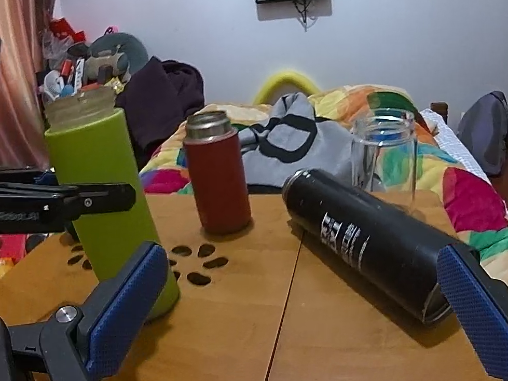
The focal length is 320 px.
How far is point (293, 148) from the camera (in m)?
0.637
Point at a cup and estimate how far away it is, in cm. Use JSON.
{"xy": [385, 140], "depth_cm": 29.8}
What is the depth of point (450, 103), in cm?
179.9
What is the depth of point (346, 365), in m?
0.180
